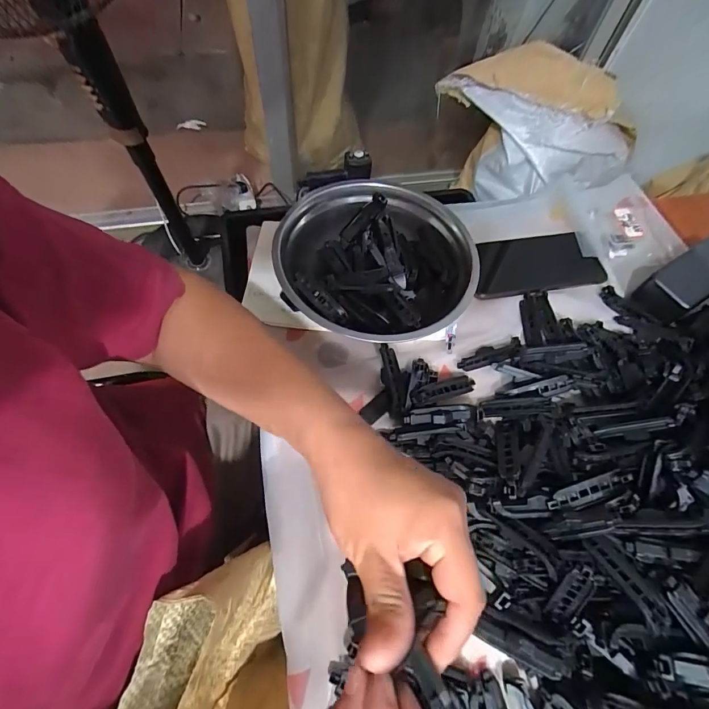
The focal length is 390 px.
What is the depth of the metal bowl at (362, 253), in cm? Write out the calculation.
Edges: (272, 262), (479, 262)
Actual size ≈ 22.5 cm
Size in pixels = 479 - 272 = 207 px
Distance = focal length × actual size / size in pixels = 390 × 22.5 / 207 = 42.4 cm
